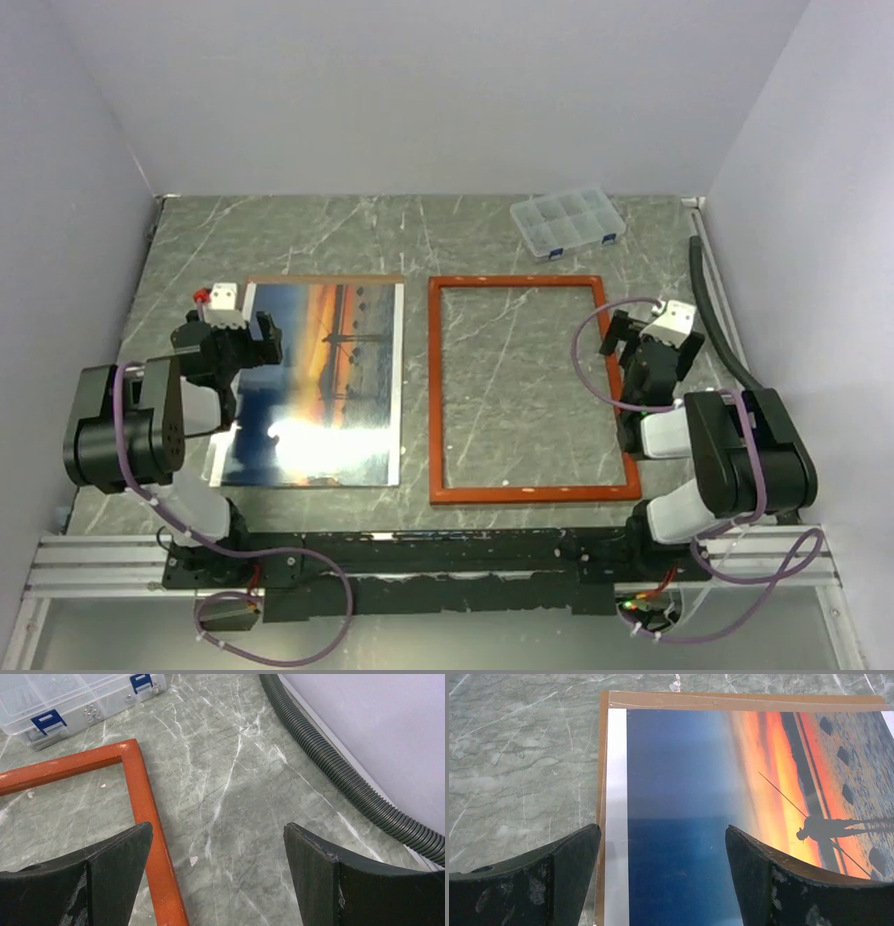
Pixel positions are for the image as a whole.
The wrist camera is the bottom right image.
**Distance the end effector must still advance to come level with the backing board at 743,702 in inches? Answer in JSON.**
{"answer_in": 5.7}

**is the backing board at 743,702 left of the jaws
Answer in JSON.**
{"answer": false}

